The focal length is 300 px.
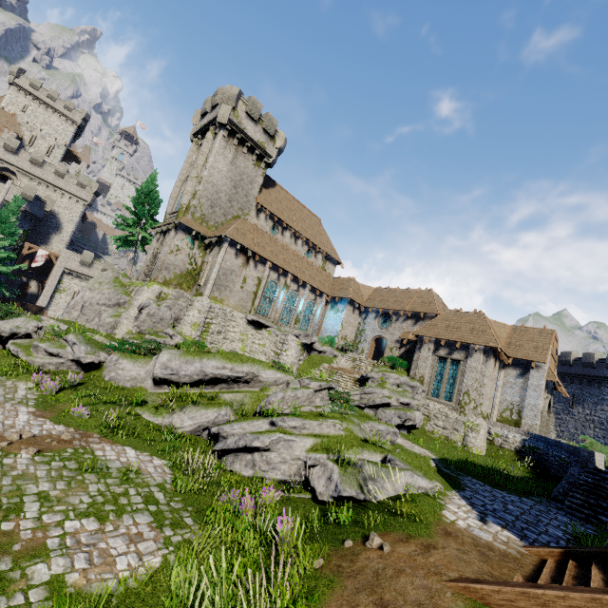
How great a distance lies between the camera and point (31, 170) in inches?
1809

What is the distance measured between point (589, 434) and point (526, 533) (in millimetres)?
40262

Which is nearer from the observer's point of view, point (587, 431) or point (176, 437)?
point (176, 437)

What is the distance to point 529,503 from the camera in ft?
38.0

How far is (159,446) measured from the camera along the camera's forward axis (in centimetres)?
1148

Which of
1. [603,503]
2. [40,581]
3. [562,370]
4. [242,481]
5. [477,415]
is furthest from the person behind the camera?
[562,370]

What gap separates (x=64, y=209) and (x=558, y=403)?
78211mm

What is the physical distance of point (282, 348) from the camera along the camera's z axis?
26.3m

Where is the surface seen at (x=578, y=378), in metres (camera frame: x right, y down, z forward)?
(35.02, 9.53, 38.84)

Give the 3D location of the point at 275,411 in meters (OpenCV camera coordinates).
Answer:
(-1.27, 4.88, 13.75)

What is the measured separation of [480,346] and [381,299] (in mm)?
13258

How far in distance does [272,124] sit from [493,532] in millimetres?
35135

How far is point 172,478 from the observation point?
29.9 feet

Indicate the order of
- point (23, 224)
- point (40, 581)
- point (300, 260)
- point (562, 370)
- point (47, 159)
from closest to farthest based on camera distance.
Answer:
point (40, 581) < point (300, 260) < point (562, 370) < point (23, 224) < point (47, 159)

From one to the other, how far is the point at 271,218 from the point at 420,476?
29.5 meters

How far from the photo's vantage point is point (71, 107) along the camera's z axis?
57.5 meters

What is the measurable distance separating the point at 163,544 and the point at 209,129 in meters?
33.0

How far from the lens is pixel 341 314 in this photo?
34.7 m

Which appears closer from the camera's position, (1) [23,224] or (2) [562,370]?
(2) [562,370]

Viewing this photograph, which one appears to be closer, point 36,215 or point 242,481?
point 242,481

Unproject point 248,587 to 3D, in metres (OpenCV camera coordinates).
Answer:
(-0.95, 4.84, 5.19)

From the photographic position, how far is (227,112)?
93.9 feet

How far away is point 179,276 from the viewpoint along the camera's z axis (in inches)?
1070
